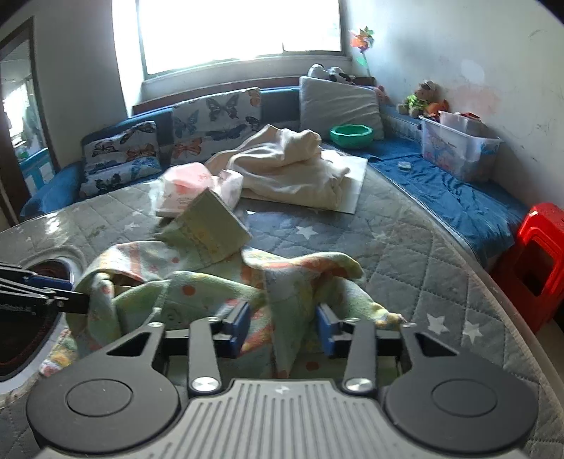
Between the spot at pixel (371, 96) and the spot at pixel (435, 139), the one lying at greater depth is the spot at pixel (371, 96).
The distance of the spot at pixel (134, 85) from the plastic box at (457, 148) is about 245 centimetres.
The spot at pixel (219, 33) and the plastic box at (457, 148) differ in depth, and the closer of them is the plastic box at (457, 148).
